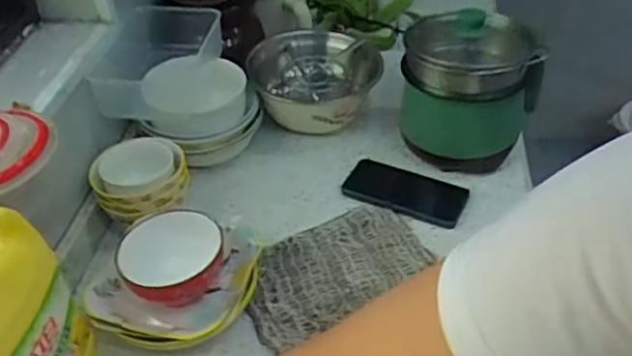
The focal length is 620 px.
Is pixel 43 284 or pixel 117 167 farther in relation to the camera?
pixel 117 167

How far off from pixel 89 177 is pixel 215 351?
0.876 feet

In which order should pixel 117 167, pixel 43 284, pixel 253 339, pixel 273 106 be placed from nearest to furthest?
pixel 43 284
pixel 253 339
pixel 117 167
pixel 273 106

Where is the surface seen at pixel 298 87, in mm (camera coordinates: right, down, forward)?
(-28, -143, 988)

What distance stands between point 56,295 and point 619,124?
2.005 m

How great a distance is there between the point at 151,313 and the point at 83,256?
17.1 cm

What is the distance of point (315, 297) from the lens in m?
0.732

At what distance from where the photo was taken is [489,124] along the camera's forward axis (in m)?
0.840

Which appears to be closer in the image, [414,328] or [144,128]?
[414,328]

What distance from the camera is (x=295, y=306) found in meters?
0.726

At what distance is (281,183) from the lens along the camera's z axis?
89.7cm

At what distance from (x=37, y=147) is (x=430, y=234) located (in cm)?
48.2

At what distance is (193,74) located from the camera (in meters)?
0.896

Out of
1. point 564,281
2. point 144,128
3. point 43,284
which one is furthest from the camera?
point 144,128

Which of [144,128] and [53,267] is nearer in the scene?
[53,267]

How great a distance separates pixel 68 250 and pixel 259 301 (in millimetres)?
252

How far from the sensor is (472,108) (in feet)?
2.668

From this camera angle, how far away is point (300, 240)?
81.1cm

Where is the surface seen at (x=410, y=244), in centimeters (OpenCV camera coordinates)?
(12.1, 8.5, 80.1)

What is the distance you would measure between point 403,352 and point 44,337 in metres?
0.390

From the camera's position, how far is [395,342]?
310 mm

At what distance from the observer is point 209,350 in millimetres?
695

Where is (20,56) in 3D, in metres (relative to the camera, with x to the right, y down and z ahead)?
(-0.380, -0.156, 0.804)
